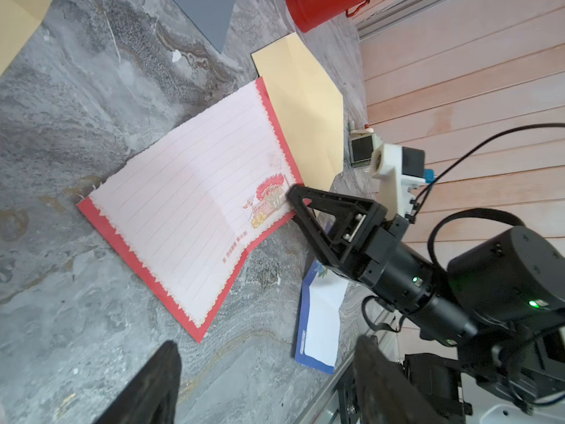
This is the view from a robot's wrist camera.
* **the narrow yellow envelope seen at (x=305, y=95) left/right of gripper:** right
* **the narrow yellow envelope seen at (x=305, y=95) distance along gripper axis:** 0.358 m
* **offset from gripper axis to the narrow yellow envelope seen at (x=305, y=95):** right 0.055 m and up 0.035 m
